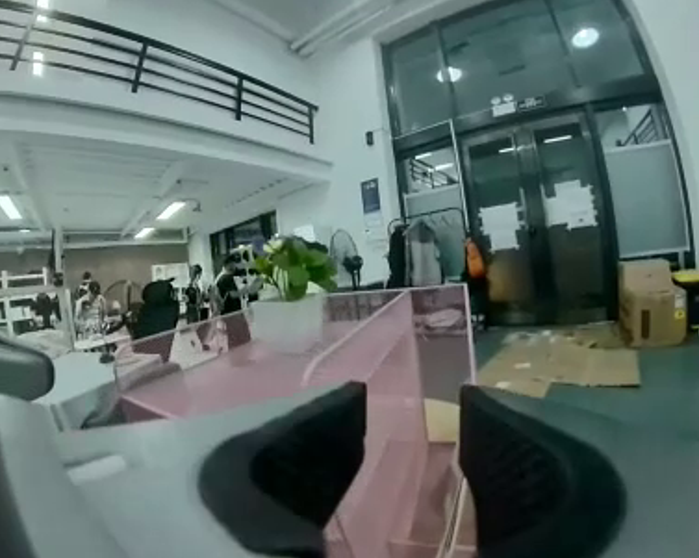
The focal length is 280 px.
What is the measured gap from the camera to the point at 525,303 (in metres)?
2.874

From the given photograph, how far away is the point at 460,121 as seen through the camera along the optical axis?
297.9cm

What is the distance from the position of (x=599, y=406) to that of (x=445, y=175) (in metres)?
3.031

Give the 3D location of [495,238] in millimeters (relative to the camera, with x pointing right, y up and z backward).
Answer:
(1729, 470, -2990)

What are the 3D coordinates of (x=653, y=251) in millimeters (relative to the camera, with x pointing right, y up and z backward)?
(3168, 208, -1871)

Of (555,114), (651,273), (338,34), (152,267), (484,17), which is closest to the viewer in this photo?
(651,273)

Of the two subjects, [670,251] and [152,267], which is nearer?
[670,251]

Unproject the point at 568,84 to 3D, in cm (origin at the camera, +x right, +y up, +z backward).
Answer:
(245.8, 227.6, -213.9)

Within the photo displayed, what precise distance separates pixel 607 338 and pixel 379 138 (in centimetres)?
363.6

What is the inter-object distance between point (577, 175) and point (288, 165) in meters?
3.625

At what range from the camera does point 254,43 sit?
3359 mm

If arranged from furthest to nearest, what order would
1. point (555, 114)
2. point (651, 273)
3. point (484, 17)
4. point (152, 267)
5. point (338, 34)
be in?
point (152, 267), point (338, 34), point (484, 17), point (555, 114), point (651, 273)

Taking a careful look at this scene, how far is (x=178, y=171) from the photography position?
335.3 cm

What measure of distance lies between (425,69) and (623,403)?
4.438 meters

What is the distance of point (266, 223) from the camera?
5705 millimetres

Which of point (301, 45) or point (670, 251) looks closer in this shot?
point (670, 251)

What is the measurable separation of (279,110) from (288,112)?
6.50 inches

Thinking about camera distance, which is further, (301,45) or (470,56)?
(301,45)

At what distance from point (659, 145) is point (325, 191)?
448.7 cm

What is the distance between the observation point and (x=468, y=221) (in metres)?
3.070

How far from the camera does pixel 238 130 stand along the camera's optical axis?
3.043 meters

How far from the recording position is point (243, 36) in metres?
3.217

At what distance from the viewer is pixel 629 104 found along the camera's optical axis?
1.727 meters
